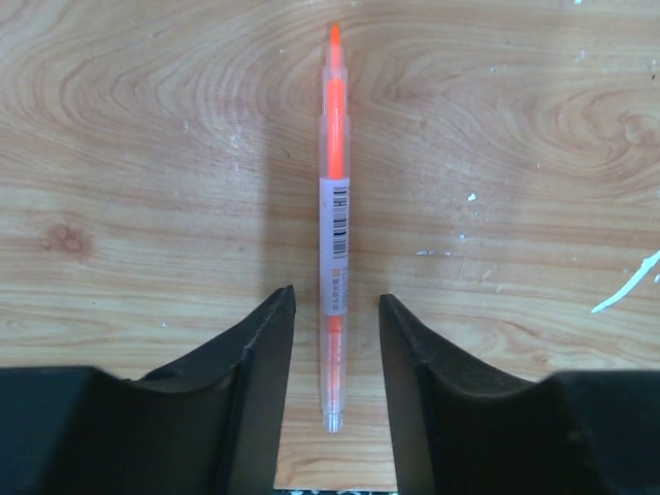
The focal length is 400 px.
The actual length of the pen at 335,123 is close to 0.153 meters.
